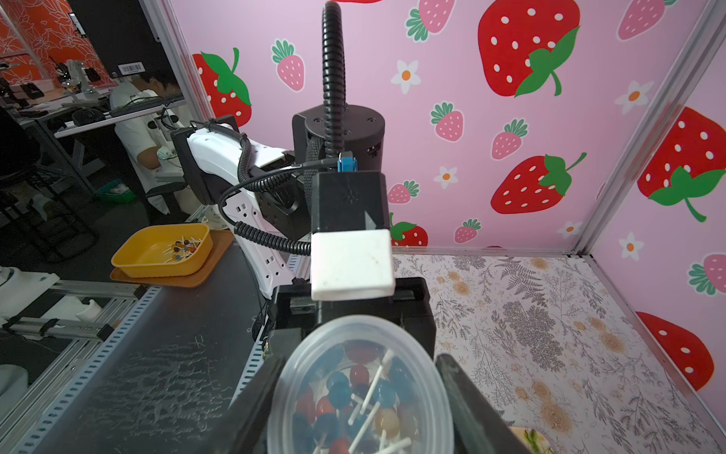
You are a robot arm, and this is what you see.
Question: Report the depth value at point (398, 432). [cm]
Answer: 8.4 cm

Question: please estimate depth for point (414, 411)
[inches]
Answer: 3.3 in

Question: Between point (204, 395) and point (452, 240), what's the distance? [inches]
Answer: 28.8 in

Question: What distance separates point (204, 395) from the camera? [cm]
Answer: 52.4 cm

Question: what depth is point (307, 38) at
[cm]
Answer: 54.0 cm

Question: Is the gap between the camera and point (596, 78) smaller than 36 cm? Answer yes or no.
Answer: no

